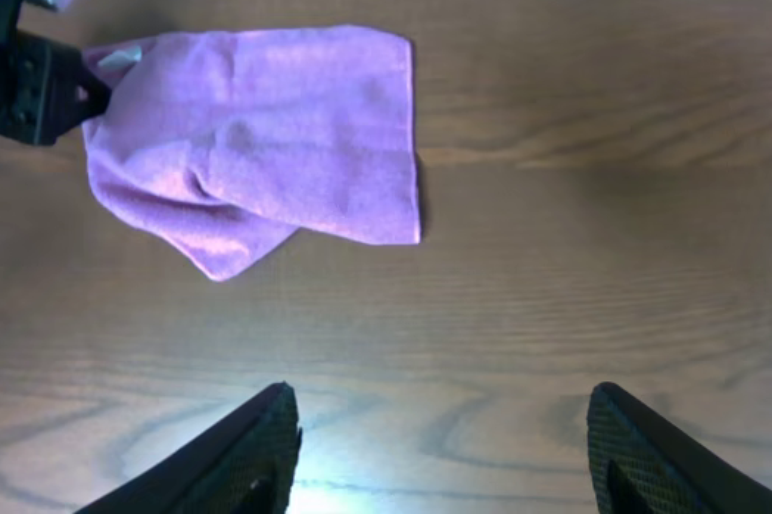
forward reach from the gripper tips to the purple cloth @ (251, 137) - 28 cm
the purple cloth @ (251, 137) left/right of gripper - left
